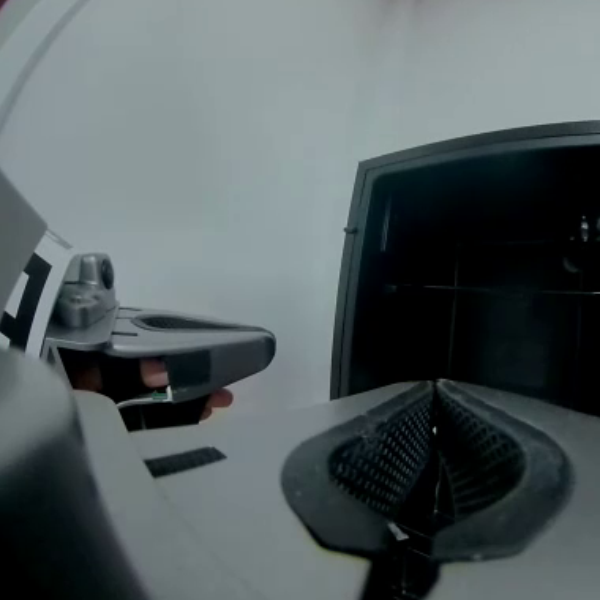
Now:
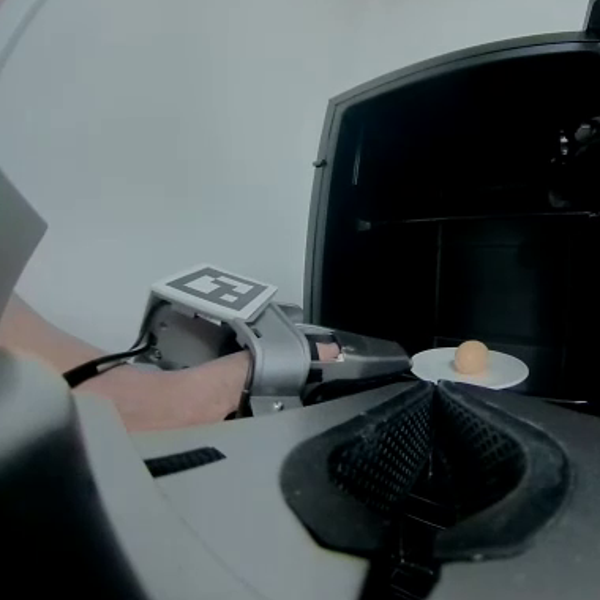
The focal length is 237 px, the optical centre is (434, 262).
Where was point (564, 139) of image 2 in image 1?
[585, 225]
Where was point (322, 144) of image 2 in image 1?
[353, 210]
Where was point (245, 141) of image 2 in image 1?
[268, 178]
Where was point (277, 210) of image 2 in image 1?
[295, 247]
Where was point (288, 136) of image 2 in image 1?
[309, 174]
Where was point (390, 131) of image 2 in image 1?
[418, 198]
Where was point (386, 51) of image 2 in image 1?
[406, 93]
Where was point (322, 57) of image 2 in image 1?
[345, 96]
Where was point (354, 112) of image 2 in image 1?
[385, 181]
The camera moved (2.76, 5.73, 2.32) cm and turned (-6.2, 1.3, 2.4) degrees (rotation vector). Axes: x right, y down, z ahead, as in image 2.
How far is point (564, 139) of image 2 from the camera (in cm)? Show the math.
In image 1: (585, 225)
Lens distortion: too large to triangulate
Depth ≈ 22.5 cm
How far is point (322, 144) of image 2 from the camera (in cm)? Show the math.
In image 1: (353, 210)
Lens distortion: too large to triangulate
Depth ≈ 29.2 cm
